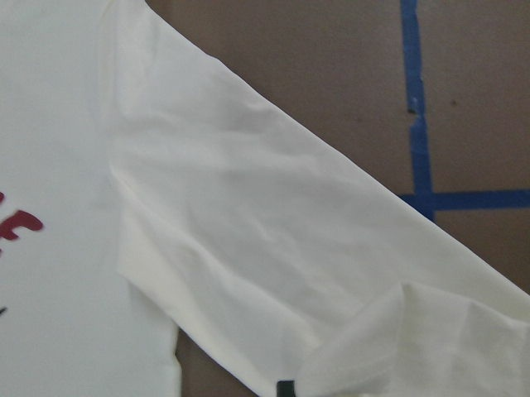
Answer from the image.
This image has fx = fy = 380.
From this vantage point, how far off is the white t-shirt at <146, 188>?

26.9cm

